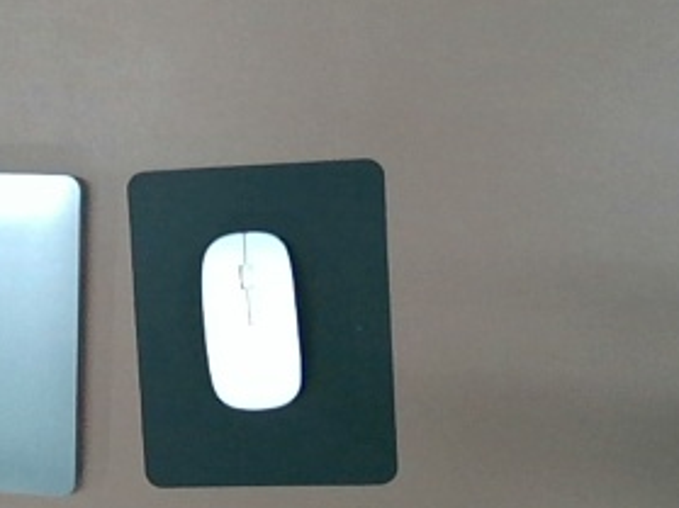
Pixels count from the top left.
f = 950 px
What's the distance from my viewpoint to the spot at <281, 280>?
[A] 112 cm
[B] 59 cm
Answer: B
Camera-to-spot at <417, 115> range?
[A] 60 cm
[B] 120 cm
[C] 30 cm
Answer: A
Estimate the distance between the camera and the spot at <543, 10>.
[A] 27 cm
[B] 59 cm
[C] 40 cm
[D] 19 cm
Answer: B
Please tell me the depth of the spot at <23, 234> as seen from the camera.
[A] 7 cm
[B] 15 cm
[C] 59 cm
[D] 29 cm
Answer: C
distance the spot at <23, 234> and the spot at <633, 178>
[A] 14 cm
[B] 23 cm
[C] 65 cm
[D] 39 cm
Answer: D
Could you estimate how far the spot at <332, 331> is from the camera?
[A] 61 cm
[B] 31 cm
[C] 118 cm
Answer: A
